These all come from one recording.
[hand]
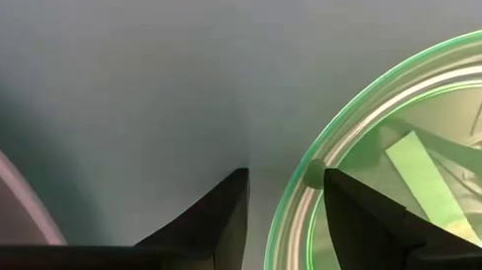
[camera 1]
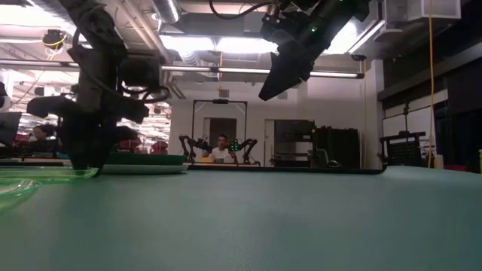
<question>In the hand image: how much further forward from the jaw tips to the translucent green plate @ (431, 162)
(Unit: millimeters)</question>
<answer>14 mm</answer>
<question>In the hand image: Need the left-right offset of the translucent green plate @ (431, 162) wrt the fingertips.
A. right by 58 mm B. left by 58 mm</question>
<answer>A. right by 58 mm</answer>
